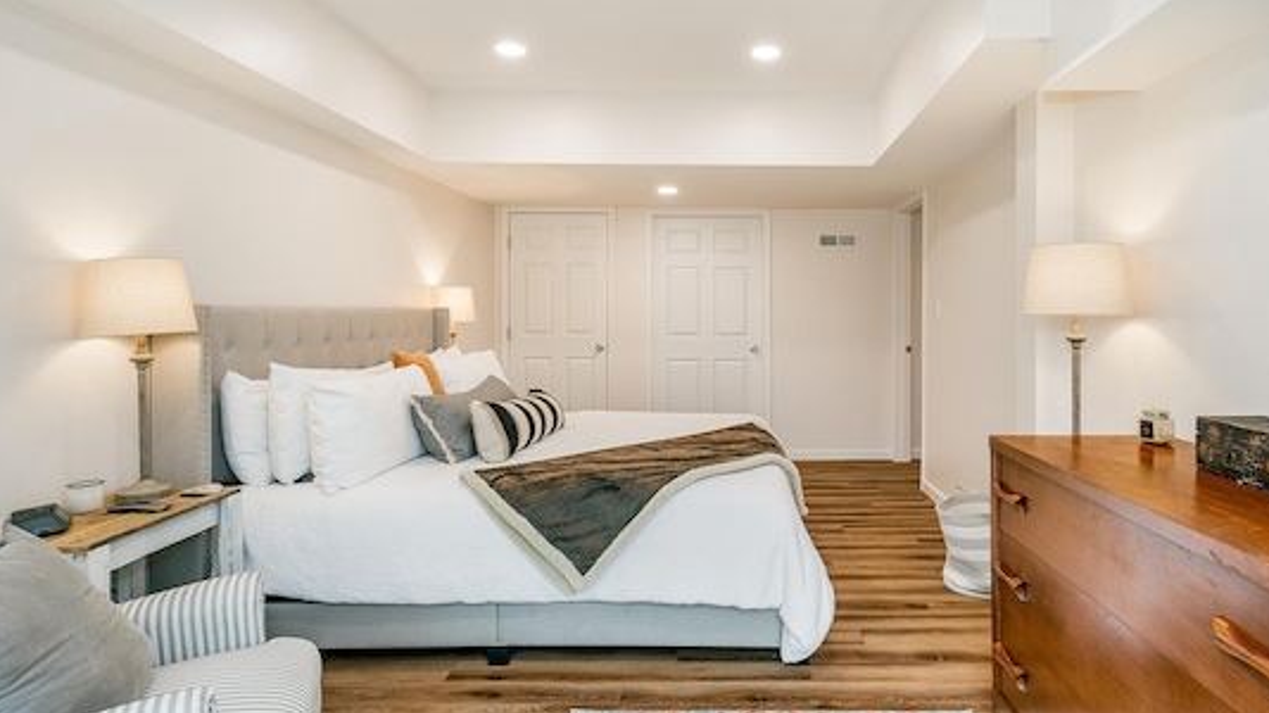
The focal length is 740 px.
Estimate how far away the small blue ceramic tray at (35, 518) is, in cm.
188.8
